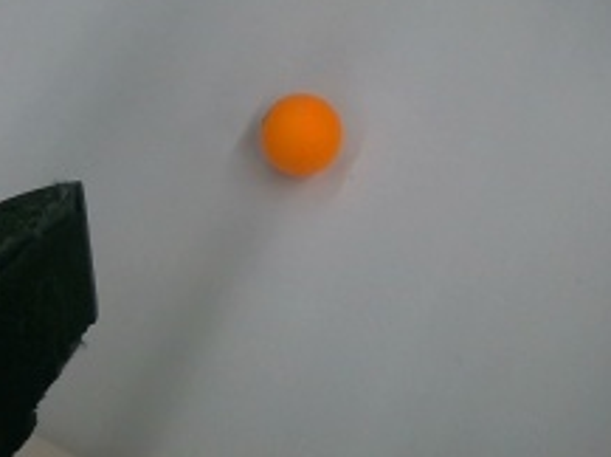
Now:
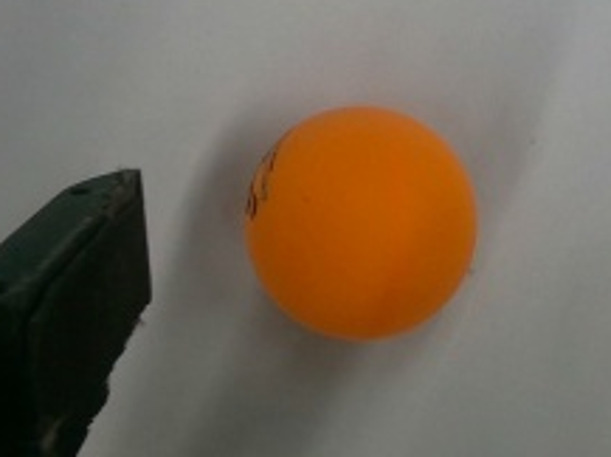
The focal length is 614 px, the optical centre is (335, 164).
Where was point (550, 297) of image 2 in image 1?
[392, 195]
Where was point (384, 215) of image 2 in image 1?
[308, 119]
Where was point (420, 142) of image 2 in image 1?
[323, 103]
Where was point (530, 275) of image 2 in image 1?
[383, 185]
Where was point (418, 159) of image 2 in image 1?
[321, 106]
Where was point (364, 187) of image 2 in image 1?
[302, 111]
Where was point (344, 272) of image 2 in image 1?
[294, 139]
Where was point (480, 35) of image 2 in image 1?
[360, 90]
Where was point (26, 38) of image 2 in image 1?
[182, 88]
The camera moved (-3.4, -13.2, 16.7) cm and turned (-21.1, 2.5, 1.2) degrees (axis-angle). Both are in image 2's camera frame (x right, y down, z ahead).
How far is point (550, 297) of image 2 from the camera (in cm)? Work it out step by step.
Same point in image 1: (392, 195)
Lens distortion: small
Corrected for the turn = (392, 195) rotated by (21.1, -2.5, -1.2) degrees = (365, -39)
Shift in y = -39 - 297 = -336 px
Pixels from centre = -39 - 164 = -203 px
Depth = (focal length * move down - pixels from centre * move ahead) / shift = (614 * (-13.2) - (-203) * 16.7) / (-336) = (-8104.8 - (-3390.1)) / (-336) = -4714.7 / (-336) = 14.0 cm
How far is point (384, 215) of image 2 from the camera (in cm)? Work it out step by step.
Same point in image 1: (308, 119)
Lens distortion: small
Corrected for the turn = (308, 119) rotated by (21.1, -2.5, -1.2) degrees = (273, -126)
Shift in y = -126 - 215 = -341 px
Pixels from centre = -126 - 164 = -290 px
Depth = (focal length * move down - pixels from centre * move ahead) / shift = (614 * (-13.2) - (-290) * 16.7) / (-341) = (-8104.8 - (-4843)) / (-341) = -3261.8 / (-341) = 9.6 cm
